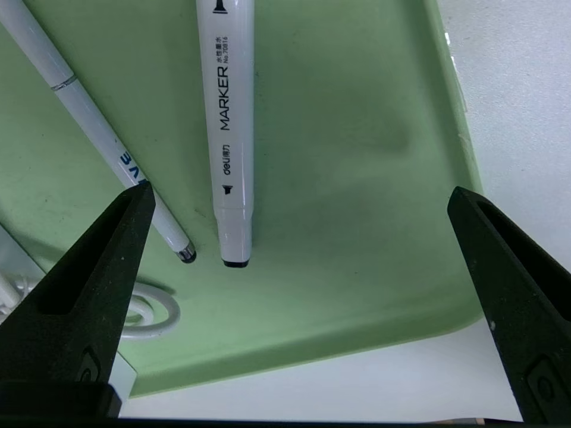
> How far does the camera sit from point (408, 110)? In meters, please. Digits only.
0.137
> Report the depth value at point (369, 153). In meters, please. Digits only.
0.149
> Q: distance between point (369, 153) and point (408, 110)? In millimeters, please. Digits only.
21
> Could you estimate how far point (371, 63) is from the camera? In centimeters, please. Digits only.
12.7
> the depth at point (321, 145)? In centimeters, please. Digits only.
14.7
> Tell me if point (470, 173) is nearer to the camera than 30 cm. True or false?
True.
